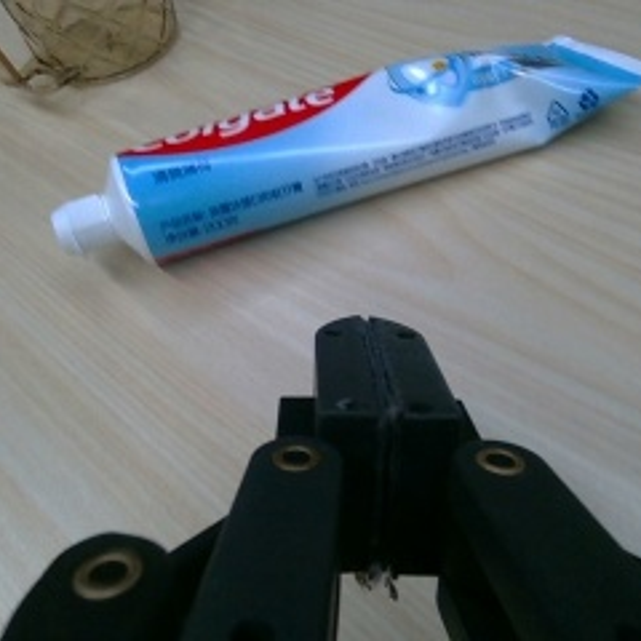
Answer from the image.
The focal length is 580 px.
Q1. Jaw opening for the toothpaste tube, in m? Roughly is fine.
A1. Roughly 0.04m.

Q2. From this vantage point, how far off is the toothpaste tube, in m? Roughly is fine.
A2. Roughly 0.19m.

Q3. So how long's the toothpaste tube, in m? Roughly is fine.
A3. Roughly 0.20m.

